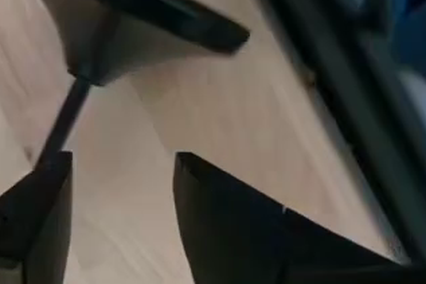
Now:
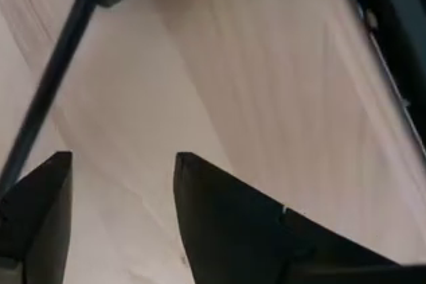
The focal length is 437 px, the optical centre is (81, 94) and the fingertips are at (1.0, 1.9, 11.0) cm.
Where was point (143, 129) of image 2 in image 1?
[119, 181]
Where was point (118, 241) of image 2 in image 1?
out of view
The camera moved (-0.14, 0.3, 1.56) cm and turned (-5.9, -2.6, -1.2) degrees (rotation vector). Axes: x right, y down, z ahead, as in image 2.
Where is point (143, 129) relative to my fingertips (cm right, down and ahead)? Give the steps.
Match in image 1: (119, 181)
Lens distortion: small
Corrected for the turn = (119, 181) rotated by (5.9, 2.6, 1.2) degrees = (137, 136)
Shift in y = 136 − 129 = 7 px, too small to triangulate
Depth ≈ 14.4 cm
Right of the camera = (x − centre x) × depth / focal length = (143 − 81) × 14.4 / 437 = 2.0 cm
Down from the camera = (y − centre y) × depth / focal length = (129 − 94) × 14.4 / 437 = 1.2 cm
Offset = (right, down, depth) − fingertips = (2.0, 1.2, 14.4) − (1.0, 1.9, 11.0) = (1.0, -0.7, 3.4) cm
Between the fingers? no
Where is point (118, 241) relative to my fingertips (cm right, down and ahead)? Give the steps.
Match in image 1: out of view, so can't triangulate
Depth ≈ 15.0 cm
Right of the camera = (x − centre x) × depth / focal length = (118 − 81) × 15.0 / 437 = 1.3 cm
Down from the camera = (y − centre y) × depth / focal length = (241 − 94) × 15.0 / 437 = 5.0 cm
Offset = (right, down, depth) − fingertips = (1.3, 5.0, 15.0) − (1.0, 1.9, 11.0) = (0.3, 3.1, 4.0) cm
Between the fingers? no
